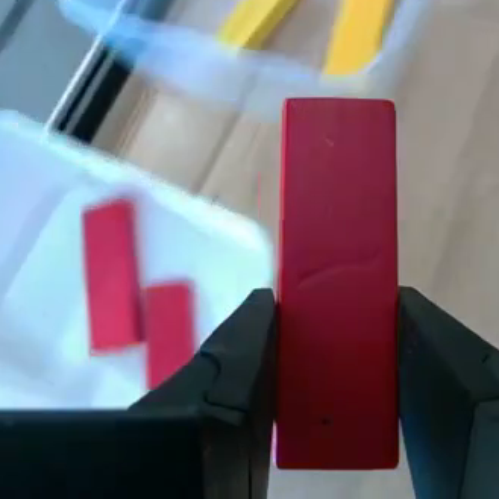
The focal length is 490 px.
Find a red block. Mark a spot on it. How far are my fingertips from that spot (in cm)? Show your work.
Where the fingertips would meet: pixel (334, 316), depth: about 11.0 cm
Red block: pixel (338, 334), depth: about 9.5 cm
Forward = object depth - fingertip depth = 9.5 - 11.0 = -1.5 cm
Right of the fingertips: about 0.0 cm
Down from the fingertips: about 0.1 cm
Straight-line distance = sqrt(forward^2 + right^2 + down^2) = sqrt((-1.5)^2 + 0.0^2 + 0.1^2) = 1.5 cm
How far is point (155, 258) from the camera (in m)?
0.31
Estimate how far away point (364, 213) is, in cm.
9.9
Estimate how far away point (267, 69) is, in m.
0.24
